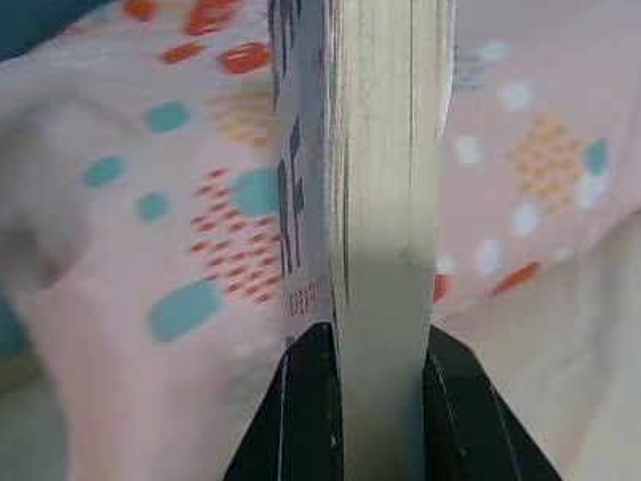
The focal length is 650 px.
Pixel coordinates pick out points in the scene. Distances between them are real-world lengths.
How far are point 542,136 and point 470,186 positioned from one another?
66 millimetres

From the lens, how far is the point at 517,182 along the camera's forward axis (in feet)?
1.311

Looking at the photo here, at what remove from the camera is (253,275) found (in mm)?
340

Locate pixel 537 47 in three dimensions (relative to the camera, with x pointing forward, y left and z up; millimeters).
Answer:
(439, -145, 129)

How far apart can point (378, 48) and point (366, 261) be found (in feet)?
0.091

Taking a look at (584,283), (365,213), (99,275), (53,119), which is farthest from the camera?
(584,283)

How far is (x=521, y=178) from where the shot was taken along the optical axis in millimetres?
401

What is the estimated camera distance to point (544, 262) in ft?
1.382

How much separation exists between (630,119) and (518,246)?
0.127 metres

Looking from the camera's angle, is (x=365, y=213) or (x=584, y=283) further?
(x=584, y=283)

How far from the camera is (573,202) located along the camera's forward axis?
41.6 cm

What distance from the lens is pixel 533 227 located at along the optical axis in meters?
0.403

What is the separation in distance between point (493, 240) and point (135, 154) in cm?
21.2

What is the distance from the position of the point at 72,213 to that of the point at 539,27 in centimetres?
32.6

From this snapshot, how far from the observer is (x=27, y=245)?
37.5 cm

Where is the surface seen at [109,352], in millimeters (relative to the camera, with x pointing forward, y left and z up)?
(331, 107, -57)

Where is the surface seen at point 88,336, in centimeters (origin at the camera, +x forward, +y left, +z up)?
(33.4, 11.9, -4.9)

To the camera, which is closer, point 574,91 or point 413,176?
point 413,176

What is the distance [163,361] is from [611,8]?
396 millimetres

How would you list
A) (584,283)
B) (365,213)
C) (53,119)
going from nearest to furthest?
1. (365,213)
2. (53,119)
3. (584,283)

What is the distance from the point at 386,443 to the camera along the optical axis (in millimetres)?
83

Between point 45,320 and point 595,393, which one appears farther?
point 595,393

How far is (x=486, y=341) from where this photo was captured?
0.438 meters
